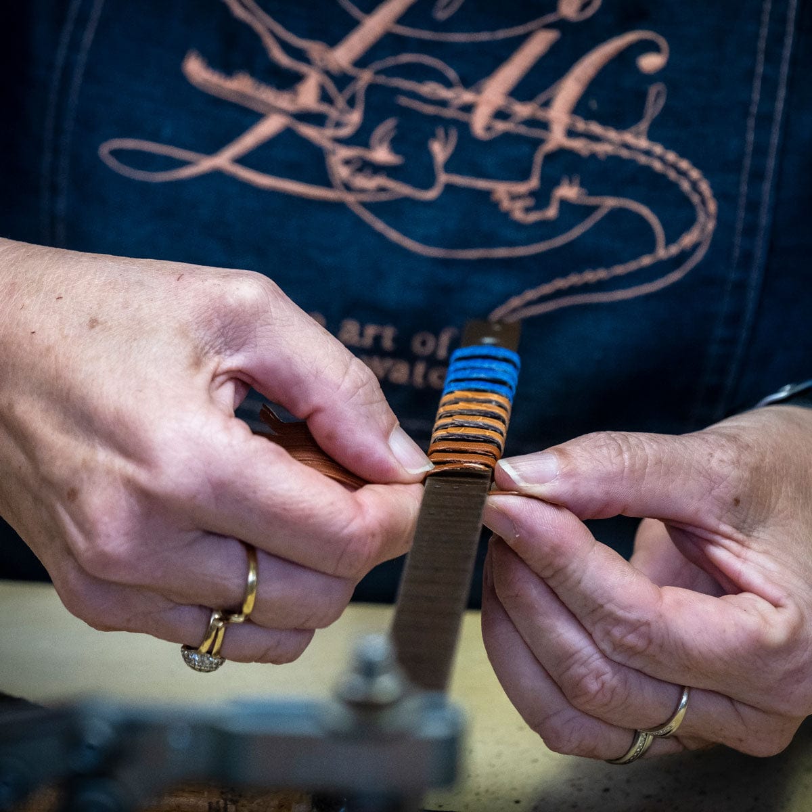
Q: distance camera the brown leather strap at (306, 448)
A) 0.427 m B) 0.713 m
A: A)
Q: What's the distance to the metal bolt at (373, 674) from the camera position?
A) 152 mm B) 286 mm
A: B)
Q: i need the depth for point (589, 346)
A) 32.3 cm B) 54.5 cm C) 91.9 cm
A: B)
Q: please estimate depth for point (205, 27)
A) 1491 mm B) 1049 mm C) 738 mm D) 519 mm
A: D)
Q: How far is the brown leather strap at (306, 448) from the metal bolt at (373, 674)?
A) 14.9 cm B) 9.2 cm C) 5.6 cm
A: A)
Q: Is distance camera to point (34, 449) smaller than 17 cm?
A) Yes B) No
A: B)
